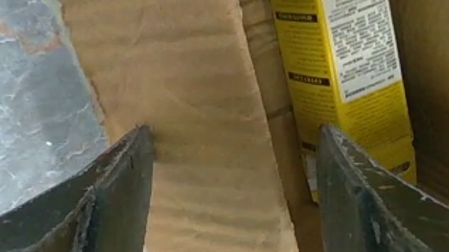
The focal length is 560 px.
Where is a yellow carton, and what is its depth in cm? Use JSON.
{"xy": [334, 48], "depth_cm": 24.0}
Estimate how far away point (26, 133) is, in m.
0.244
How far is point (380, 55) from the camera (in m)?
0.249
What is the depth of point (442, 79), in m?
0.248
